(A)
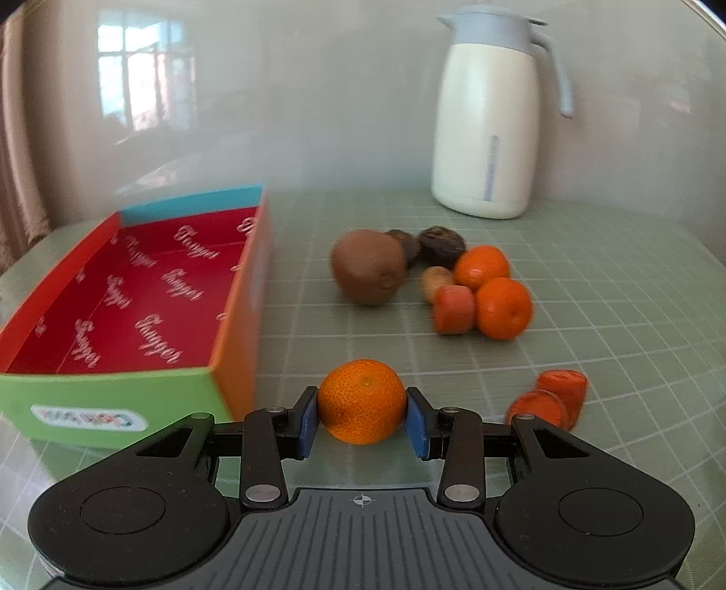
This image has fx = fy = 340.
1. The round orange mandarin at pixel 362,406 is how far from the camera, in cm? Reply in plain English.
It's about 12.3cm away.
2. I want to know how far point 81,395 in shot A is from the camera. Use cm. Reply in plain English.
The depth is 10.3cm.
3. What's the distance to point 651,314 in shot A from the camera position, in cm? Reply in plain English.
Roughly 22.9cm from the viewpoint.
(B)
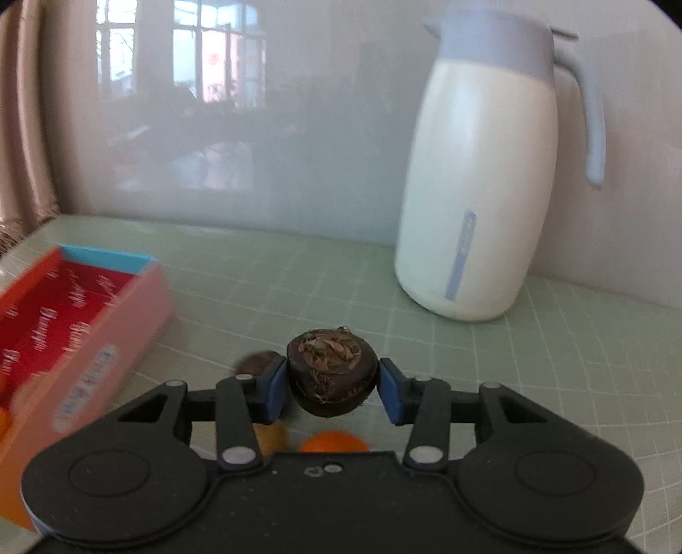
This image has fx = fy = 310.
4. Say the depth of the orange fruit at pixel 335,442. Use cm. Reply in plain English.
It's roughly 14.0cm from the lens.
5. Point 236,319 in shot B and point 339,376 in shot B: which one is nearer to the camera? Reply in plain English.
Point 339,376 in shot B is the nearer one.
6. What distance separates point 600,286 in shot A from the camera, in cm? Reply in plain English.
26.5cm, roughly.
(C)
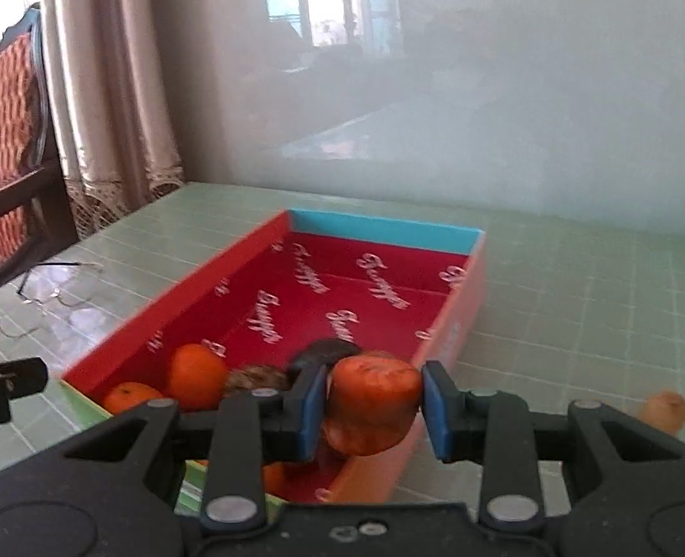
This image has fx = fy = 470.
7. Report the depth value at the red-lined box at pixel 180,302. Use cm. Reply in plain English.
That's 30.3cm.
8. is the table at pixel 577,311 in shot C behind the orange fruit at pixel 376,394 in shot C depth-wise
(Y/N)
Y.
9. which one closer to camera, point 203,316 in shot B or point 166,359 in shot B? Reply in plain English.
Should be point 166,359 in shot B.
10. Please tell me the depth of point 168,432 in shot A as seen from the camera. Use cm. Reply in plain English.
About 8.0cm from the camera.
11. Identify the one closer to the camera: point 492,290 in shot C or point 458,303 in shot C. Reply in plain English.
Going with point 458,303 in shot C.
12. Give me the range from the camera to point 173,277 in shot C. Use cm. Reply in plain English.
It's 43.8cm away.
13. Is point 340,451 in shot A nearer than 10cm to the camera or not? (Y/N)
N.
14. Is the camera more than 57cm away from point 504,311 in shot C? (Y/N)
N.
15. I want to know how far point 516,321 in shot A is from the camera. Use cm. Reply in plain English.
About 19.1cm from the camera.
